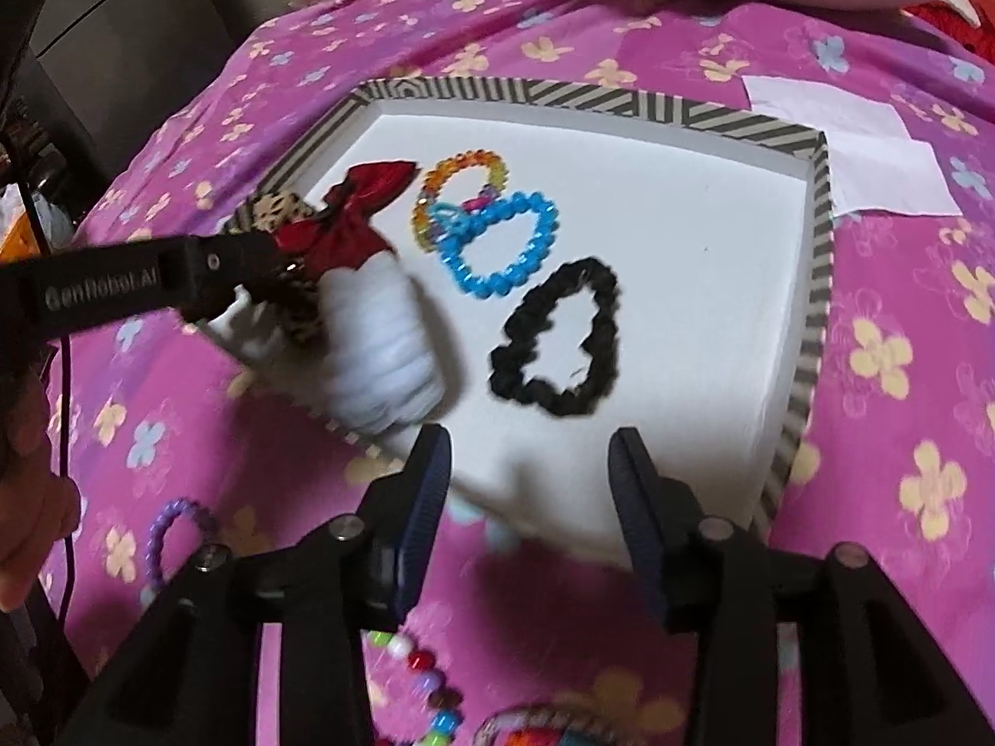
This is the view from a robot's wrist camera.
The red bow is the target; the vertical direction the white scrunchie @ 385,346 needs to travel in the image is up.
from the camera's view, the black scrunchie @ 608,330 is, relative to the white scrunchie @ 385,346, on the right.
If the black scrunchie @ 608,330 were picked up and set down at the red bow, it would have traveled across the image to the left.
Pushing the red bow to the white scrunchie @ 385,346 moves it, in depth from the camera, closer
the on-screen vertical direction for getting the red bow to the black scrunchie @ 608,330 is down
